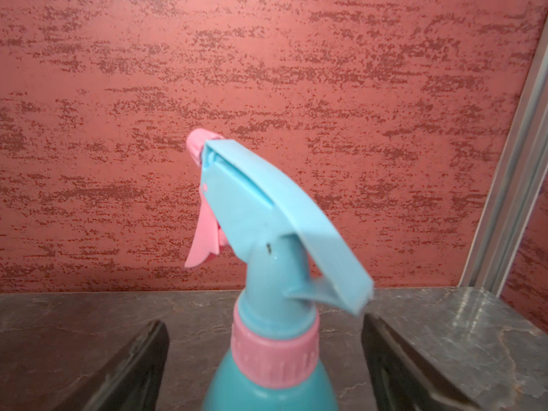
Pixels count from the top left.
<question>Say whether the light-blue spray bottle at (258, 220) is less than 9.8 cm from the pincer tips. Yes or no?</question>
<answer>yes</answer>
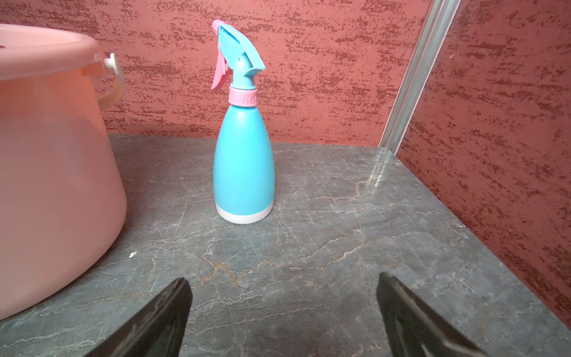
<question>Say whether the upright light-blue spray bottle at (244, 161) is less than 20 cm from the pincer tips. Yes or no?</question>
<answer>yes</answer>
